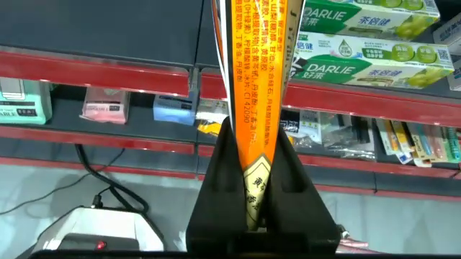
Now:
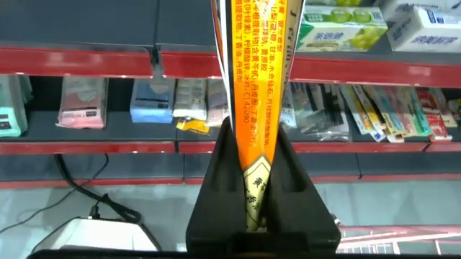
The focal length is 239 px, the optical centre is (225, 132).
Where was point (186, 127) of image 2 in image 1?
[207, 130]
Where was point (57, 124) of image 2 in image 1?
[80, 115]
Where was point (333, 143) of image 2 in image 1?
[356, 161]
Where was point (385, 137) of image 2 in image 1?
[412, 160]
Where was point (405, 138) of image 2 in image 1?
[433, 163]
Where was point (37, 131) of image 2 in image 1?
[60, 120]
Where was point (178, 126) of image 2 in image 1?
[199, 128]
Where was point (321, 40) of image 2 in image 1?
[375, 76]
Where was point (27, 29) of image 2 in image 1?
[67, 39]
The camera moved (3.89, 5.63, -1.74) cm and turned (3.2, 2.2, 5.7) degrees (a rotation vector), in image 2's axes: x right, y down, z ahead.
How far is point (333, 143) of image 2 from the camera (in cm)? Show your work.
Match in image 1: (356, 161)
Lens distortion: small
With the camera's turn undone = (356, 161) rotated by (-3.2, -2.2, -5.7) degrees = (348, 161)
Parallax in y = 161 − 143 = 18 px
Pixels from centre = 161 − 132 = 29 px
Depth = (focal length × move down − pixels from centre × move ahead) ÷ parallax = (239 × 5.63 − 29 × (-1.74)) ÷ 18 = (1345.57 − (-50.46)) ÷ 18 = 1396.03 ÷ 18 = 77.6 cm
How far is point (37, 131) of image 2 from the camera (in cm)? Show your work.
Match in image 1: (60, 120)
Lens distortion: small
With the camera's turn undone = (60, 120) rotated by (-3.2, -2.2, -5.7) degrees = (46, 151)
Parallax in y = 151 − 131 = 20 px
Pixels from centre = 151 − 132 = 19 px
Depth = (focal length × move down − pixels from centre × move ahead) ÷ parallax = (239 × 5.63 − 19 × (-1.74)) ÷ 20 = (1345.57 − (-33.06)) ÷ 20 = 1378.63 ÷ 20 = 68.9 cm
